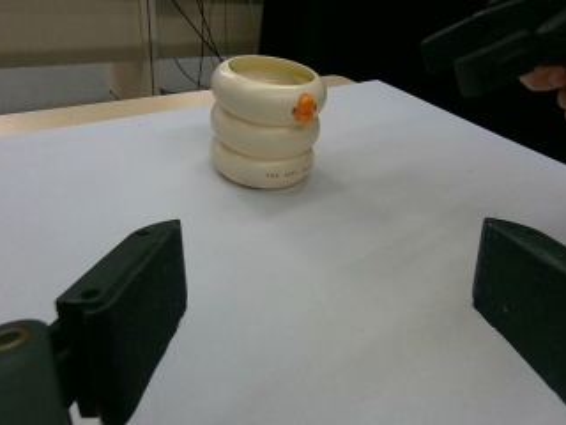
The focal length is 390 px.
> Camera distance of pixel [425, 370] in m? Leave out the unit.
0.23
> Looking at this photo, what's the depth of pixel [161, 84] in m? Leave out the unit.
2.15
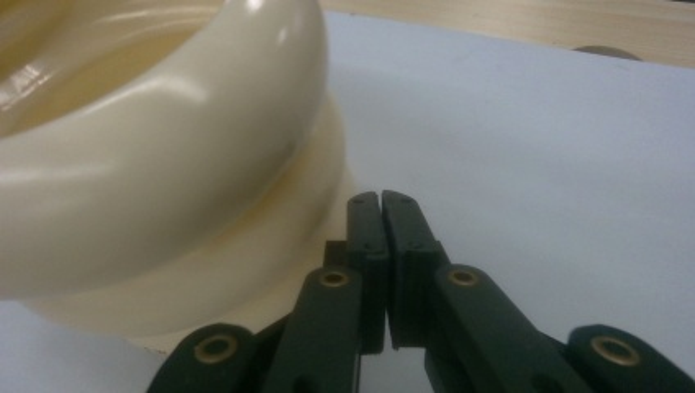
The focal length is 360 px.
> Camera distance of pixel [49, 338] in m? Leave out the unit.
0.14
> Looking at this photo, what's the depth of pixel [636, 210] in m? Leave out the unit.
0.14
